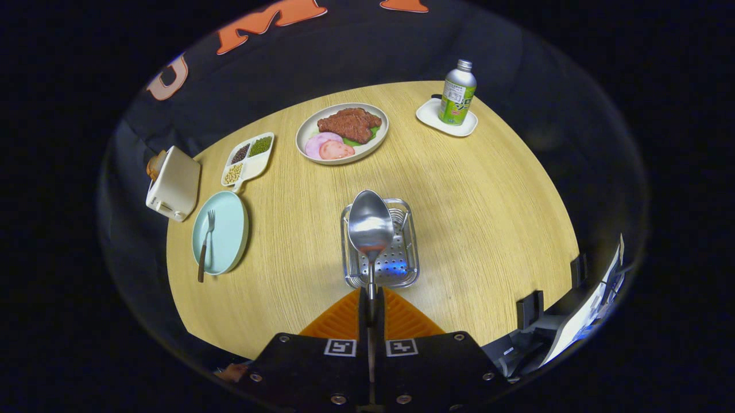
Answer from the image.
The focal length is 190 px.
- camera range to the spot at pixel (403, 331): 8.0 cm
- the spot at pixel (351, 297) vs the spot at pixel (436, 287) closest: the spot at pixel (351, 297)
- the spot at pixel (279, 204) depth estimate: 33.2 cm
- true distance the spot at pixel (273, 334) to the spot at pixel (402, 302): 30.7 cm
- the spot at pixel (273, 334) depth: 24.3 cm
